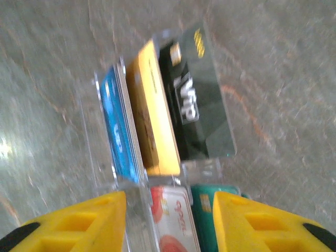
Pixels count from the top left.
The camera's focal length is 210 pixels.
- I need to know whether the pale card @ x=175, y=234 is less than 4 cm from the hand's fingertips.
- no
